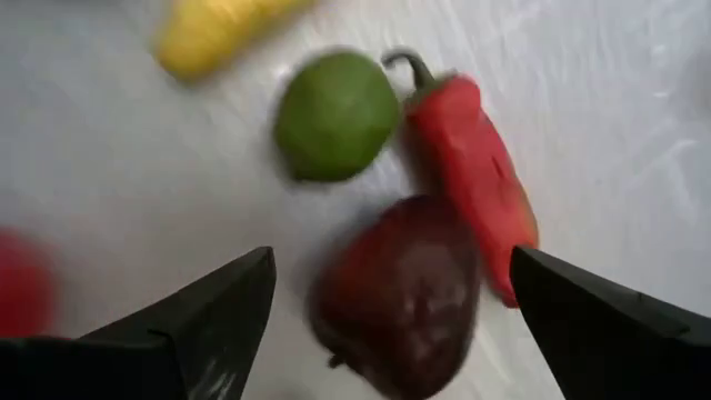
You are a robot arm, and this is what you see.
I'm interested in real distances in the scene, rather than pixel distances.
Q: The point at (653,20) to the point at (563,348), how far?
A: 221 millimeters
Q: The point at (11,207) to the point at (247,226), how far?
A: 89 millimeters
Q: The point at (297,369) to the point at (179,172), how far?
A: 107 millimeters
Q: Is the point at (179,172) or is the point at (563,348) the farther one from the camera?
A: the point at (179,172)
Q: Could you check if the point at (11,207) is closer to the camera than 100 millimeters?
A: no
